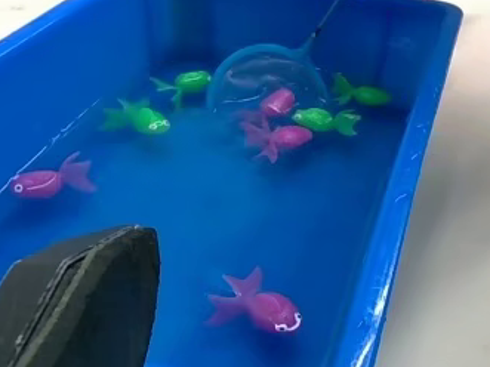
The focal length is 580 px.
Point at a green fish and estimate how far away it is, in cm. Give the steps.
Location: (366, 95)
Opposite edges: (334, 87), (383, 105)
Span in the image = sqrt((383 - 334)**2 + (105 - 87)**2) = 52 px
Physical span ~ 3.4 cm
Depth = focal length * physical span / span in the image = 580 * 3.4 / 52 = 37.9 cm
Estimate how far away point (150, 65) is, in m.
0.374
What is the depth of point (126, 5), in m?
0.334
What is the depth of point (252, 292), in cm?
24.9
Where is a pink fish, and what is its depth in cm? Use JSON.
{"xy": [274, 314], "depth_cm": 23.5}
